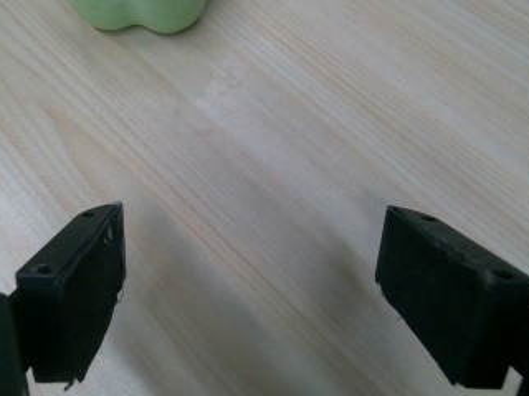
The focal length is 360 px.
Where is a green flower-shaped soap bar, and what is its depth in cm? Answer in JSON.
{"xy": [174, 17], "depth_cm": 12.8}
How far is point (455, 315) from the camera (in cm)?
6.8
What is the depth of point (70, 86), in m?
0.133
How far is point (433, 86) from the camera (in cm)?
13.1
